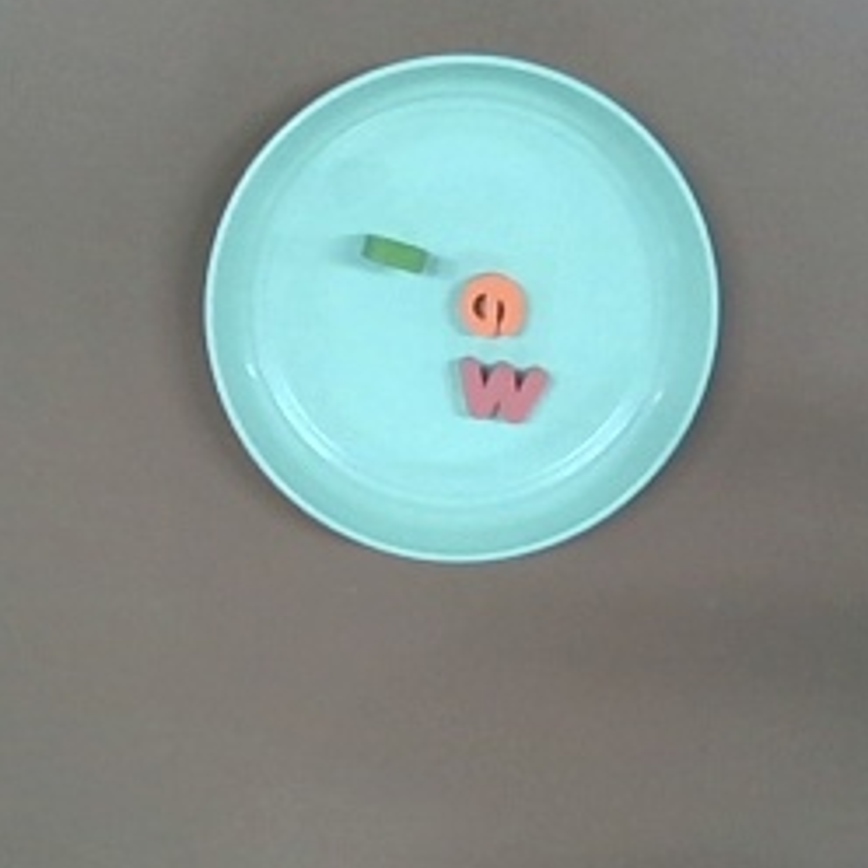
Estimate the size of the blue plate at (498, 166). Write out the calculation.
Physical span ≈ 19.7 cm
Edge pixels: (208, 309), (715, 309)
Apparent span = 715 - 208 = 507 px
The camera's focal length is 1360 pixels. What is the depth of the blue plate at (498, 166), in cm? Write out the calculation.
Distance = focal length · physical span / apparent span = 1360 · 19.7 / 507 = 52.8 cm
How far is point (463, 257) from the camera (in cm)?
53.8
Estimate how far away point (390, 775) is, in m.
0.612
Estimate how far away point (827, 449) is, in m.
0.573
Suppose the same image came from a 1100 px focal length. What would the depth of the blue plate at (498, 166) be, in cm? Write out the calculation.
Distance = focal length · physical span / apparent span = 1100 · 19.7 / 507 = 42.7 cm
